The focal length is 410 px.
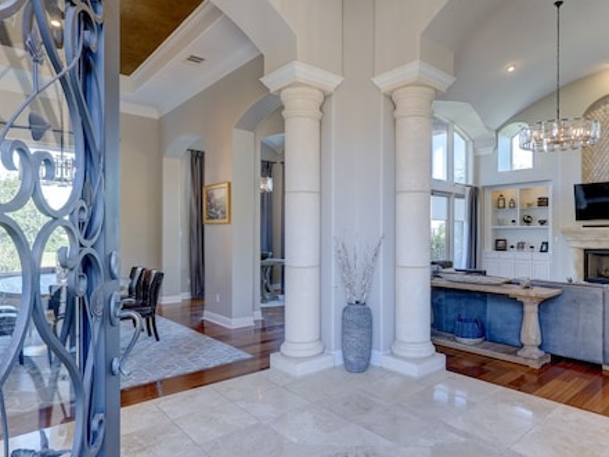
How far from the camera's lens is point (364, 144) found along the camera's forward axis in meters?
4.09

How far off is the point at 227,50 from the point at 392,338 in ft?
14.0

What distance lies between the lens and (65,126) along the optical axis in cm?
107

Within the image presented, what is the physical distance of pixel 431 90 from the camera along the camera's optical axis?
150 inches

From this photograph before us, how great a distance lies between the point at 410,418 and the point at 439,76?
9.93 ft

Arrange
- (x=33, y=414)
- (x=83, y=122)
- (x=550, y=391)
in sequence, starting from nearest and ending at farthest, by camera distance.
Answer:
(x=83, y=122), (x=33, y=414), (x=550, y=391)

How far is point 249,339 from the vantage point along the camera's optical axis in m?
5.20

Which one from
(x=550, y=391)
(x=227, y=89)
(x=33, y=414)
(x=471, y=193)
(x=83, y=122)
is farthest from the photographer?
(x=471, y=193)

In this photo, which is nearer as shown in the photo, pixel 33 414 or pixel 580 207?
pixel 33 414

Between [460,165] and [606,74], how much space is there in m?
3.60

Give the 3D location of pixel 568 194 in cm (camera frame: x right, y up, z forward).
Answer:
(597, 77, 849)

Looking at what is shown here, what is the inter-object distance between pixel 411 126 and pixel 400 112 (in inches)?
7.2

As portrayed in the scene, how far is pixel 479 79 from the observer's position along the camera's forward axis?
7409 millimetres

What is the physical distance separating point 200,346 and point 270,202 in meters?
5.07

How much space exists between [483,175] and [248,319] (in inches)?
289

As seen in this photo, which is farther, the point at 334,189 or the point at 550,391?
the point at 334,189

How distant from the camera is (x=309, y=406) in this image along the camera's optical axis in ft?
10.2

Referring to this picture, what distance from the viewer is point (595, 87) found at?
811 centimetres

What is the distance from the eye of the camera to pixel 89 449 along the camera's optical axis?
997 millimetres

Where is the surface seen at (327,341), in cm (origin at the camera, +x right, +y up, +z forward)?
(25, -115, 410)

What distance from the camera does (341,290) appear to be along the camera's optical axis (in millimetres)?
4064

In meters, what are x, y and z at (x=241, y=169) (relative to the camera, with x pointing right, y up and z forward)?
(-0.87, 0.85, 6.10)

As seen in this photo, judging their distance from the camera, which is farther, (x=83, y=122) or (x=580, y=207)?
(x=580, y=207)
